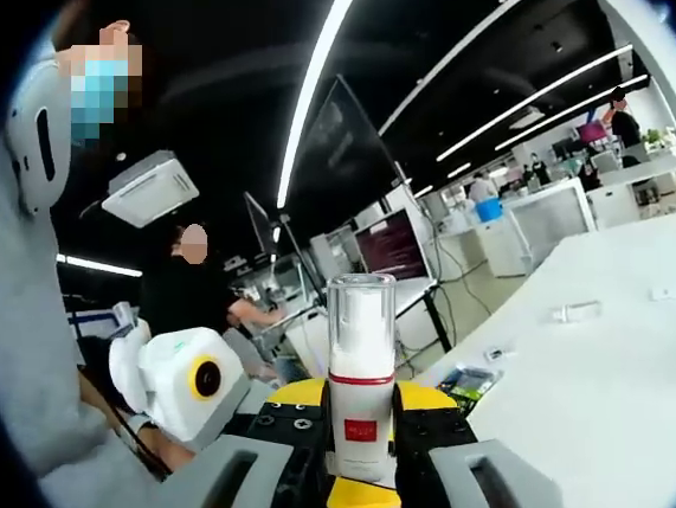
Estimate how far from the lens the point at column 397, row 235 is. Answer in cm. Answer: 76.2 cm
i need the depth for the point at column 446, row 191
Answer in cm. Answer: 509.6 cm
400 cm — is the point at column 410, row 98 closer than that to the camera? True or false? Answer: True
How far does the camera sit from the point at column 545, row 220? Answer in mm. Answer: 872 mm
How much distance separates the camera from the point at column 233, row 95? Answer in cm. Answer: 190.2 cm
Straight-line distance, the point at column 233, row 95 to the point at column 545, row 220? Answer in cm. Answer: 261.4 cm
